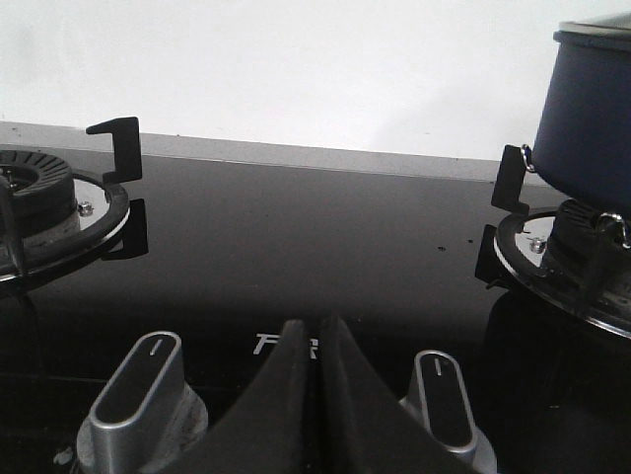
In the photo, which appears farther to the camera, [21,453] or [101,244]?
[101,244]

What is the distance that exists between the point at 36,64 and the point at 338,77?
0.329m

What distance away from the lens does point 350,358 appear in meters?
0.085

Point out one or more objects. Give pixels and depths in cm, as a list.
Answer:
- hob knobs (149, 386): 15.3 cm

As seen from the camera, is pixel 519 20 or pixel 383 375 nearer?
pixel 383 375

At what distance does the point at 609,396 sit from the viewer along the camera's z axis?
22.2cm

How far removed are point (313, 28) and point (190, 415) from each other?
43.7 cm

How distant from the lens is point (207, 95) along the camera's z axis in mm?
543

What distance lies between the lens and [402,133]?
0.554 metres

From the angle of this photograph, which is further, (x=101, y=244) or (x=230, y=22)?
(x=230, y=22)

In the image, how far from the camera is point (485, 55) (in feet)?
1.702

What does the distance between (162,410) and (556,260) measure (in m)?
0.256

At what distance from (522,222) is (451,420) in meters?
0.254

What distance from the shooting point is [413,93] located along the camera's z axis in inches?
21.11

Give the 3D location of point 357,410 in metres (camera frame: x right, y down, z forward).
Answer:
(0.006, 0.027, 0.068)

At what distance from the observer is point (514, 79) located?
527 millimetres

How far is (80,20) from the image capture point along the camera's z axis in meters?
0.514

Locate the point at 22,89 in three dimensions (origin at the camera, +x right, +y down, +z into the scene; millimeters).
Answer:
(-327, -142, 546)
